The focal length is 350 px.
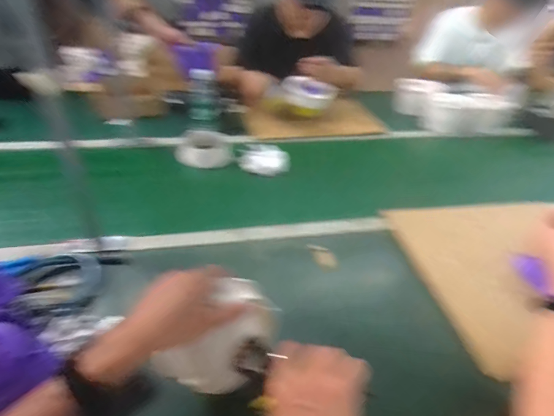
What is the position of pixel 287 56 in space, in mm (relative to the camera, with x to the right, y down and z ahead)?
(40, -619, 1434)

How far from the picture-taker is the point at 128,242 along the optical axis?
707 millimetres

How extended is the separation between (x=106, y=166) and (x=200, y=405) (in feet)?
2.53

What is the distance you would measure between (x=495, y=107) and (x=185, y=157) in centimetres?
105.0

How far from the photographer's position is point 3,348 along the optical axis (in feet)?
1.43

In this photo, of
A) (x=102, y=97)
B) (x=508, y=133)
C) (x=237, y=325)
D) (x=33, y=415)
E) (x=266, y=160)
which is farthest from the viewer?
(x=102, y=97)

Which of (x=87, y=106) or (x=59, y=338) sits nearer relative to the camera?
(x=59, y=338)

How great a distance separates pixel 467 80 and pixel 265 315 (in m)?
1.54

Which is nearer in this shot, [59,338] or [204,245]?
[59,338]

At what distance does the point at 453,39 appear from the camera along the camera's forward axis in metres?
1.55

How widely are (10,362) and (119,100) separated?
3.770 ft

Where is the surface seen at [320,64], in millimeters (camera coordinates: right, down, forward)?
(149, -500, 1225)

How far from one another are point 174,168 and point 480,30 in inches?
56.26

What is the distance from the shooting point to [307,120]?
128.2cm

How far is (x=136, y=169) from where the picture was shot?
0.99 meters

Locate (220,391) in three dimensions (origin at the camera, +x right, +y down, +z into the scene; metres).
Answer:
(-0.069, 0.226, 0.437)

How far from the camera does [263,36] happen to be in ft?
4.83

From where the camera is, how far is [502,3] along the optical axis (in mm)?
1453

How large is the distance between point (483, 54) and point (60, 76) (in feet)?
8.05

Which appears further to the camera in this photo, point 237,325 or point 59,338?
point 59,338

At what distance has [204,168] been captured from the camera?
38.98 inches

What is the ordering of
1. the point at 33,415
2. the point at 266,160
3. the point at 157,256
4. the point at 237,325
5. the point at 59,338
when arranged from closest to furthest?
the point at 33,415, the point at 237,325, the point at 59,338, the point at 157,256, the point at 266,160

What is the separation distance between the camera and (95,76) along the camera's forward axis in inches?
97.99
